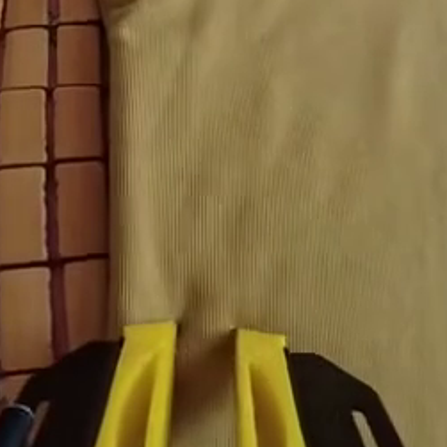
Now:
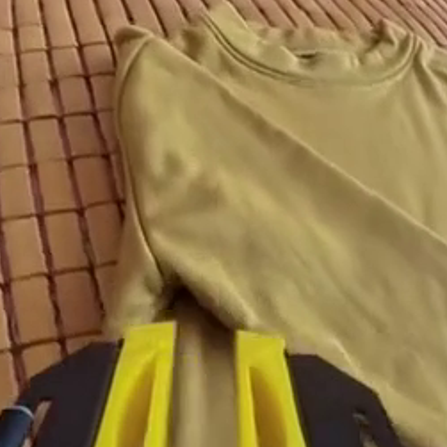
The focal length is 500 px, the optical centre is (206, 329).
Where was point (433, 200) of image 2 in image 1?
out of view
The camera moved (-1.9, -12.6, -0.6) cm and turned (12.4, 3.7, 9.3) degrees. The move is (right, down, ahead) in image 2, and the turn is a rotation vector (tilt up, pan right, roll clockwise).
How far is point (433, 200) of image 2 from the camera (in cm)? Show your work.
In image 1: out of view, so can't triangulate
Estimated depth ≈ 32.6 cm
